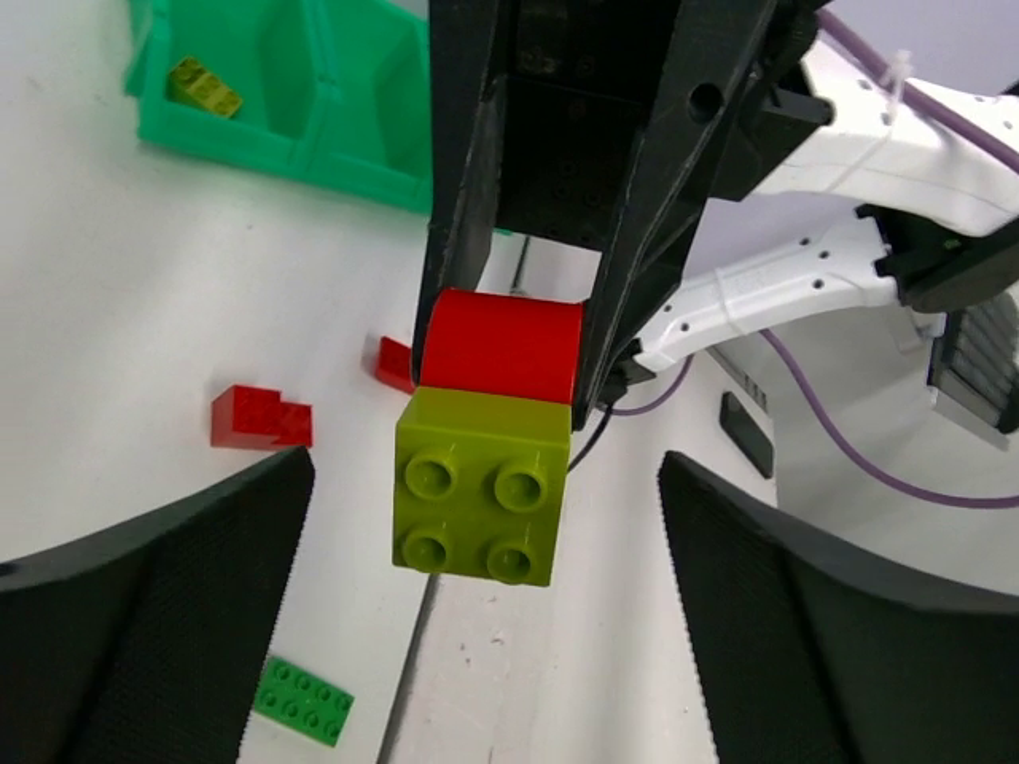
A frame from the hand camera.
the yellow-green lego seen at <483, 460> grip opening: 3.1 cm
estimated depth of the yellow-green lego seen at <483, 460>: 11.2 cm
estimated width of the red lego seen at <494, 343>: 3.2 cm
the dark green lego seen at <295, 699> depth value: 38.4 cm
